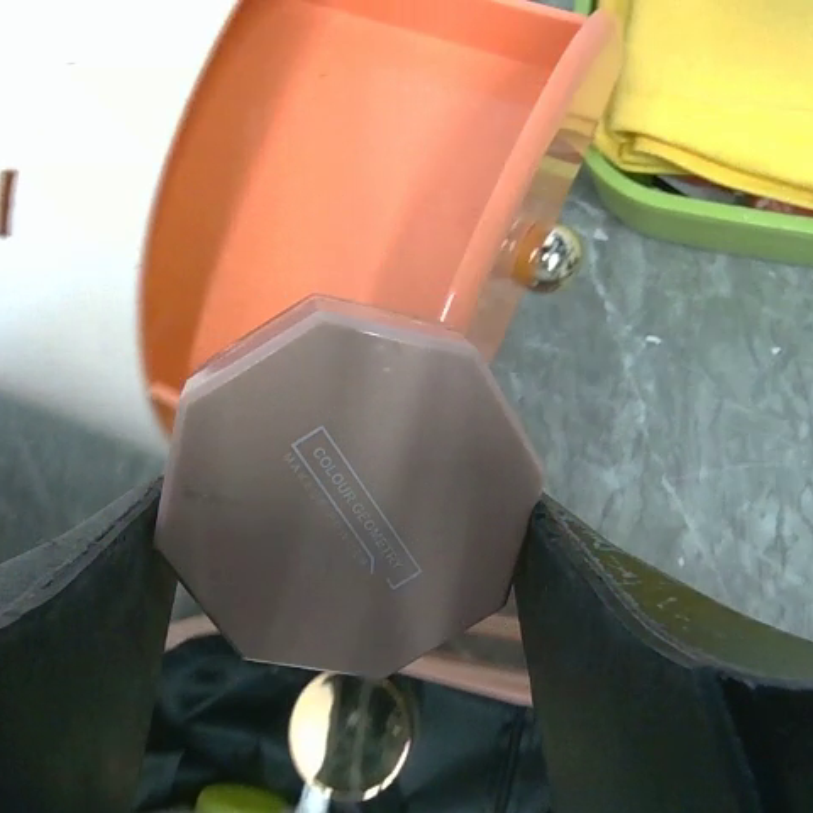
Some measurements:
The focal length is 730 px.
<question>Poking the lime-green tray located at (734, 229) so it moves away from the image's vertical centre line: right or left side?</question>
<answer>left</answer>
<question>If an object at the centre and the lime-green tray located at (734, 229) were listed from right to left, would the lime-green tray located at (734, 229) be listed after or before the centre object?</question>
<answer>before</answer>
